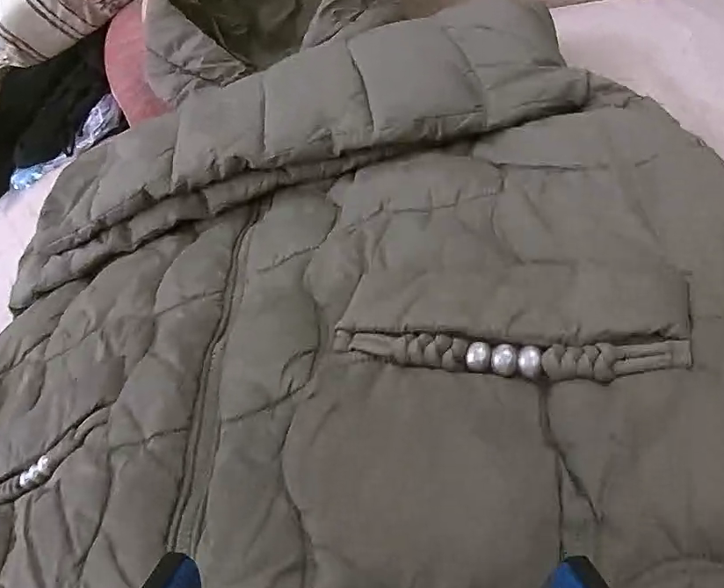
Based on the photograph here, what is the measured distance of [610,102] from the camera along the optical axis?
11.76 inches

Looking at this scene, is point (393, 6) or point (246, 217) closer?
point (246, 217)

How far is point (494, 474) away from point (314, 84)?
0.312m

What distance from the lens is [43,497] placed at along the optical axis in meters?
0.221

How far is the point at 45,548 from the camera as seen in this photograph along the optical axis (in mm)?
193

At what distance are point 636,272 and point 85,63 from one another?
883mm

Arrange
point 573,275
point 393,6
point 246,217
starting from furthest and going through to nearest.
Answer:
point 393,6
point 246,217
point 573,275

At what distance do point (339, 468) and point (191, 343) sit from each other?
0.128 meters

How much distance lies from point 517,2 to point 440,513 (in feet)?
1.318

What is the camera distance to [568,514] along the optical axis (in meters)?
0.146

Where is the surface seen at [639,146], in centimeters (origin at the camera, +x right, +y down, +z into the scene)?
(13.7, -8.2, 24.3)

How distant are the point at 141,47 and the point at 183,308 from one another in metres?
0.547

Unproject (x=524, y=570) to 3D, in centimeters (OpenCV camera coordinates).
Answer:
(4.7, 7.8, 13.5)

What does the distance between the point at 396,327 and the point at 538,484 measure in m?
0.085

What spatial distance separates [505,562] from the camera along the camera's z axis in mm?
137

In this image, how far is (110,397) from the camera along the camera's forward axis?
255mm

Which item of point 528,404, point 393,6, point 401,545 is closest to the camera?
point 401,545

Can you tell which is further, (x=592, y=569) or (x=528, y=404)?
(x=528, y=404)

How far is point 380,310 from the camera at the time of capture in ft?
0.737

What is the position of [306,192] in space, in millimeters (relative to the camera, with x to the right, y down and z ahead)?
(-37, -68, 355)

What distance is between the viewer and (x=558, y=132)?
28.7 centimetres

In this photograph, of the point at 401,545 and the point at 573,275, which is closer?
the point at 401,545

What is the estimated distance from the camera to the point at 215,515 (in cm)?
17.9
